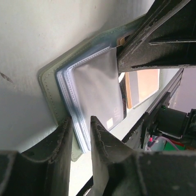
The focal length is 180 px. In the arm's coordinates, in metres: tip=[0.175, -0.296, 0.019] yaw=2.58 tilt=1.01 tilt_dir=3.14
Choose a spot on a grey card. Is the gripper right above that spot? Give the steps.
Grey card: pixel (98, 85)
Spot straight below the gripper: (80, 119)
Gap right in the image ≈ 0.023 m
Gap up in the image ≈ 0.024 m
Image right, in the arm's axes = (cos(yaw), sin(yaw)) = (cos(2.58), sin(2.58)) = (-0.846, 0.533)
Image up, in the arm's axes = (-sin(yaw), cos(yaw)) = (-0.533, -0.846)
Move = gap right · image right + gap up · image up = 0.023 · (-0.846, 0.533) + 0.024 · (-0.533, -0.846) = (-0.032, -0.008) m
Target = tip + move = (0.175, -0.296) + (-0.032, -0.008) = (0.143, -0.304) m
Length of the move = √((-0.032)² + (-0.008)²) = 0.033 m
Lined up (within 0.02 m)? 0.033 ≥ 0.02, so no
